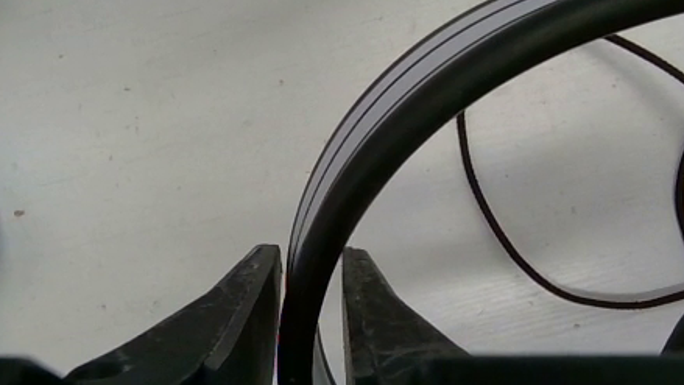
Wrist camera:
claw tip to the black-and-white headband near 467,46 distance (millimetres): 69
